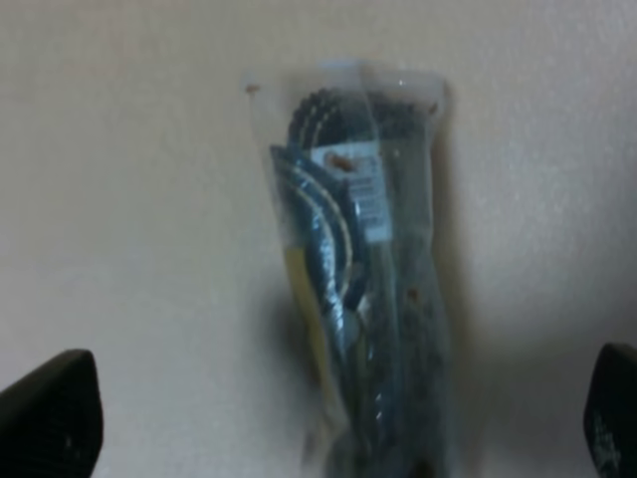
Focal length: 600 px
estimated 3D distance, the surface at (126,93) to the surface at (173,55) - 1.8 centimeters
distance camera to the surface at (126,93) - 18.3 centimeters
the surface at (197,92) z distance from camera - 18.0 centimeters
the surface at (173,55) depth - 18.2 centimeters
